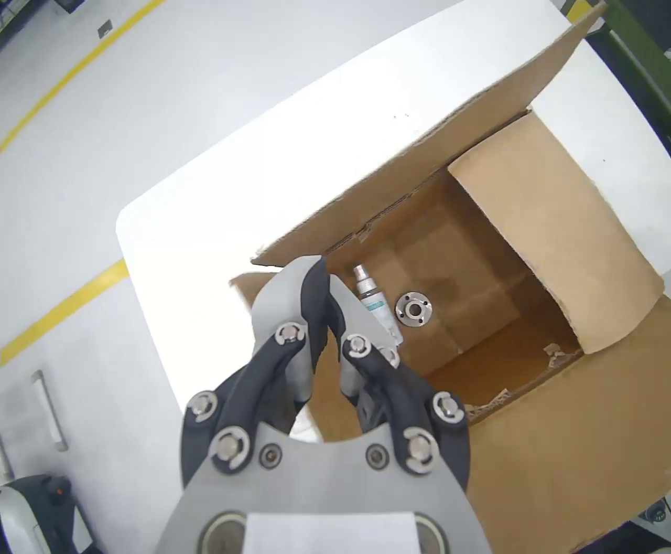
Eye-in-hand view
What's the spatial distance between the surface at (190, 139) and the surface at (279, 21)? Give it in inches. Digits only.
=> 29.6
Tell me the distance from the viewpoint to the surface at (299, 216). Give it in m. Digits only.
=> 0.439
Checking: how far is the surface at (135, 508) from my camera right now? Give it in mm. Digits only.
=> 1137
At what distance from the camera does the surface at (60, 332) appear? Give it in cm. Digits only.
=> 126.2
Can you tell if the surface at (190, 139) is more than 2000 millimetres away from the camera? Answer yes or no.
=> no
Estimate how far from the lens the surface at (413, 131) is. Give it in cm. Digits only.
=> 42.7
